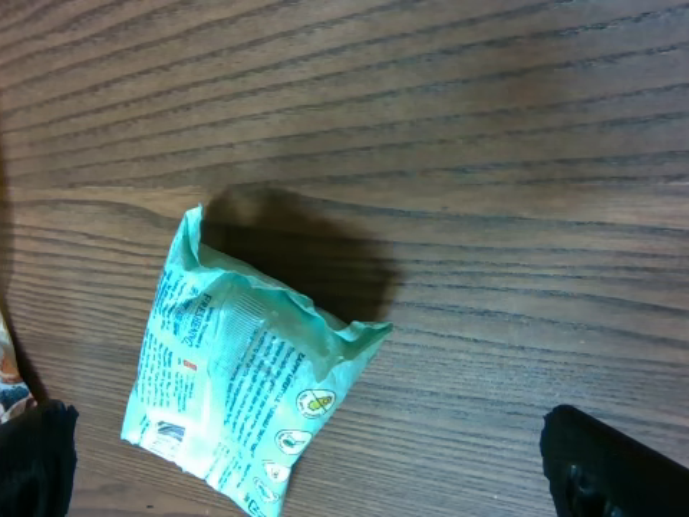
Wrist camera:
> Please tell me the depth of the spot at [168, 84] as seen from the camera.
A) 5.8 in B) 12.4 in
A)
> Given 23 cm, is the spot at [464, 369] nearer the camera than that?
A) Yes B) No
A)
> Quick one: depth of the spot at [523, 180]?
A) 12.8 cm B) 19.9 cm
A)
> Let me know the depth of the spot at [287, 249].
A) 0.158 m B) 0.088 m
A)
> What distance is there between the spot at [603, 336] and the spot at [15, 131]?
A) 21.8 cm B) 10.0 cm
A)
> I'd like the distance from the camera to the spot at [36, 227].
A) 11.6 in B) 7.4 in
B)
